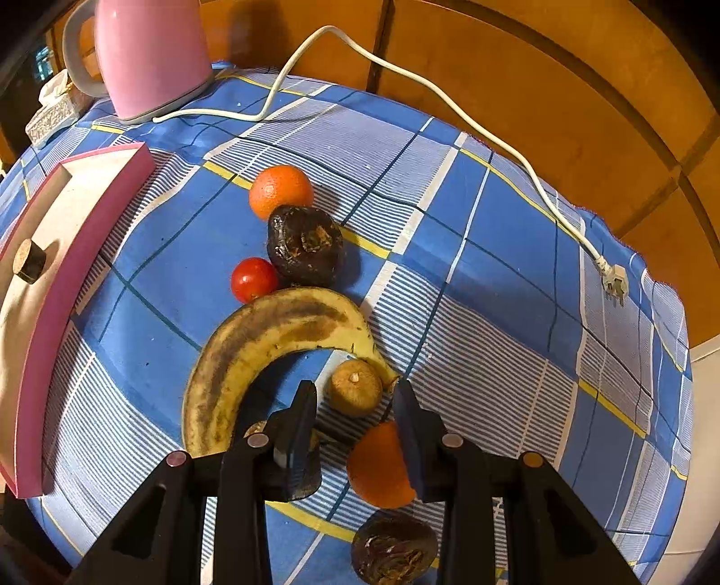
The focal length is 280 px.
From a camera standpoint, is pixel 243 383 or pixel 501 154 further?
pixel 501 154

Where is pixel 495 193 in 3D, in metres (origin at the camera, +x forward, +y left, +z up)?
(0.212, -0.129, 0.110)

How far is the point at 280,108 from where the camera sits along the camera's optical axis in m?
0.222

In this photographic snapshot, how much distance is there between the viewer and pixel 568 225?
0.216 metres

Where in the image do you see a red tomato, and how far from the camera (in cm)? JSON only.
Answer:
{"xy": [253, 279], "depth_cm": 13.3}

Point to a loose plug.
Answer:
[614,279]

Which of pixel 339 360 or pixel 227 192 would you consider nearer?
pixel 339 360

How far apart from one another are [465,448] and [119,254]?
225 mm

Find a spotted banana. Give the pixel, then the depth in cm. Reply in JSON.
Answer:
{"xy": [252, 351], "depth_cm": 11.7}

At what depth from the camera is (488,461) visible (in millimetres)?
67

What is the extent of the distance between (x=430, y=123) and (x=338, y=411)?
29.1cm

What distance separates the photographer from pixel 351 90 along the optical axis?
0.831ft

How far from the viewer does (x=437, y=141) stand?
225 millimetres

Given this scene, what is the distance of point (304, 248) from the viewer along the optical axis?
137 mm

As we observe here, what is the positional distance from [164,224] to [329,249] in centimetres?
12.4

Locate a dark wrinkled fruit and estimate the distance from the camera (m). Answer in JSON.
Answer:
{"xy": [306, 252], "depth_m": 0.136}

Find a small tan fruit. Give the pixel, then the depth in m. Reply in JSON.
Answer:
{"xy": [354, 392], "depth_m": 0.126}

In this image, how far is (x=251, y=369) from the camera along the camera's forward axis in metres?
0.116

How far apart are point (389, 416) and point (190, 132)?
297mm

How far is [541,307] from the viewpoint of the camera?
0.178 m

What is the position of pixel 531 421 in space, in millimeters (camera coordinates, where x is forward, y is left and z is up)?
(146, -117, -71)

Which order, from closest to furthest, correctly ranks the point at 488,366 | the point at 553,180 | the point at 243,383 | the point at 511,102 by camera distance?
the point at 243,383
the point at 488,366
the point at 511,102
the point at 553,180
